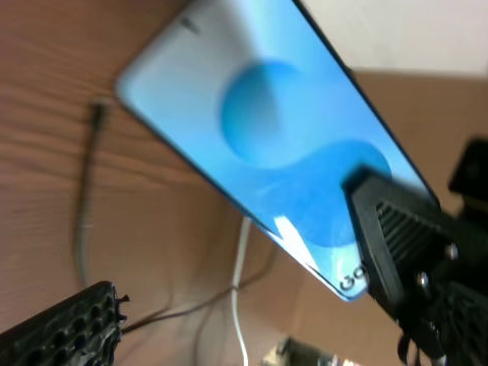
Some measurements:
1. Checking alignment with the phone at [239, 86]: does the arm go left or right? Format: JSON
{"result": "left"}
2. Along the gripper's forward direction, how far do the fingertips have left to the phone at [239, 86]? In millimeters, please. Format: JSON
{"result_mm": 62}
